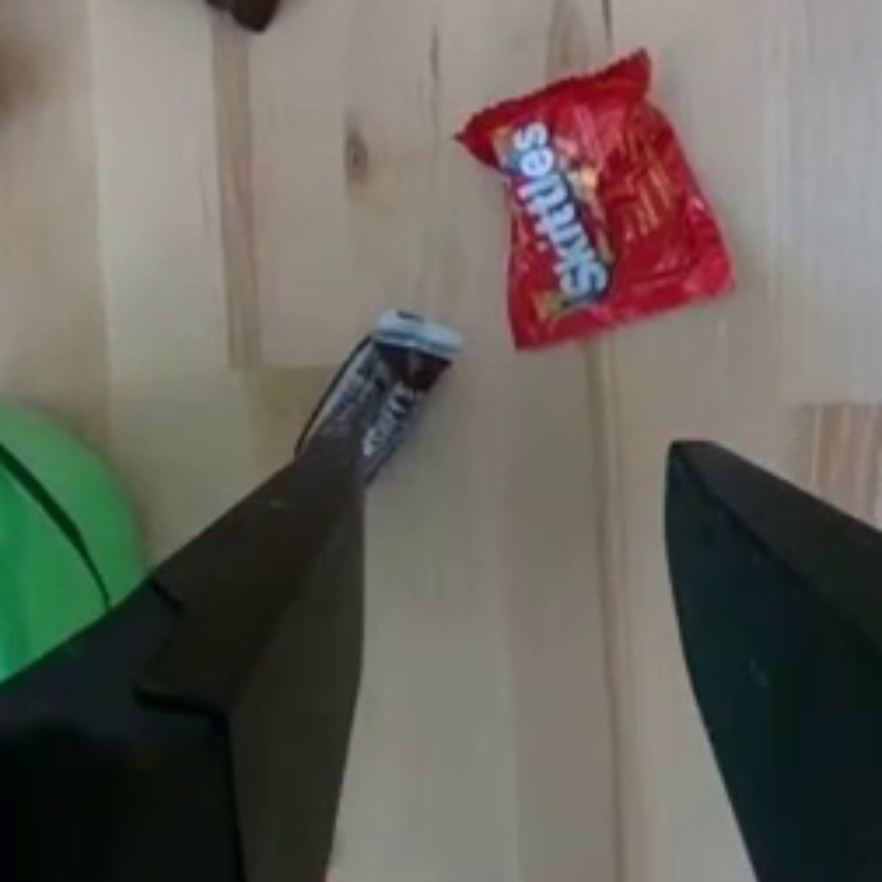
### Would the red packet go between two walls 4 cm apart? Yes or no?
no

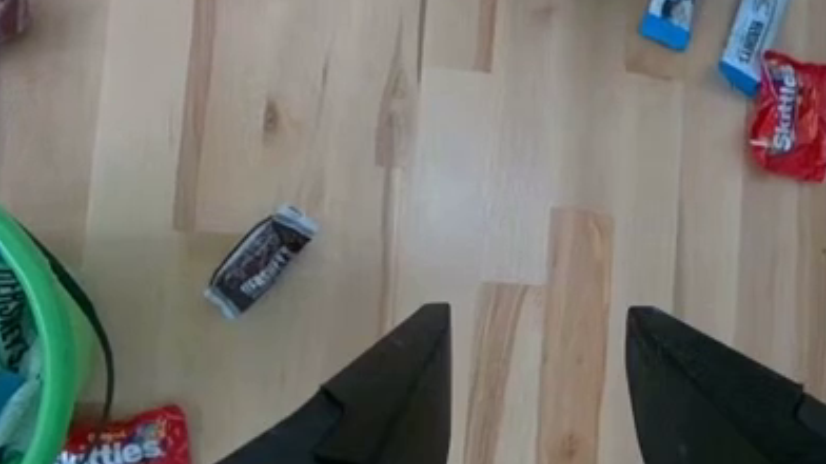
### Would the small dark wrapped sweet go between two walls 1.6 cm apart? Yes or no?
no

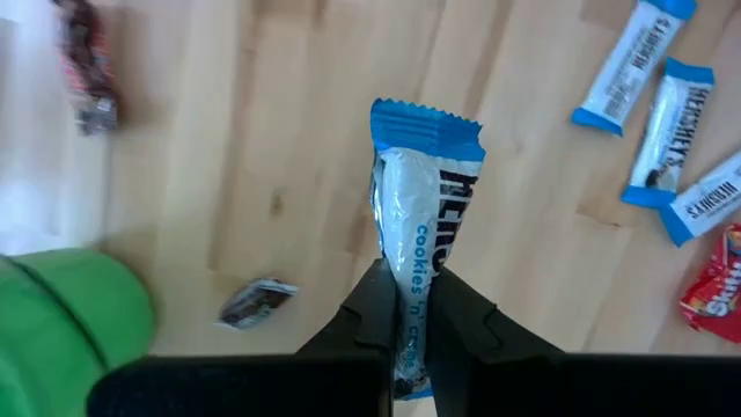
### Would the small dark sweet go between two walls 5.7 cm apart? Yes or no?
yes

